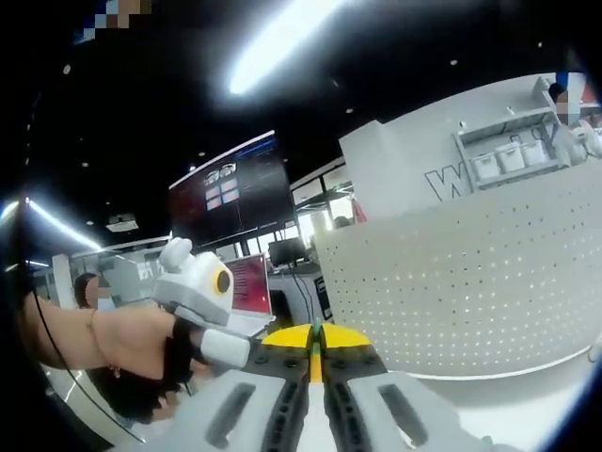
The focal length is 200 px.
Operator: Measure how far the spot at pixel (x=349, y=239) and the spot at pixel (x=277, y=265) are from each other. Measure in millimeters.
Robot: Roughly 2639mm in a straight line.
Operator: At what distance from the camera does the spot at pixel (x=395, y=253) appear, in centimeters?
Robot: Roughly 34.1cm.
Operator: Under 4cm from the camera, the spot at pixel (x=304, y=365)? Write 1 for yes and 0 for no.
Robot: 0
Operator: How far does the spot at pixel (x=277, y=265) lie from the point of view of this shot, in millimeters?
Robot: Its depth is about 2931mm.
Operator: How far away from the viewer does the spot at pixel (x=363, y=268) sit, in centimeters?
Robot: It's about 39.4cm away.
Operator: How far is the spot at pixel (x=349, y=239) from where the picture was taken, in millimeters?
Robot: Close to 408mm.
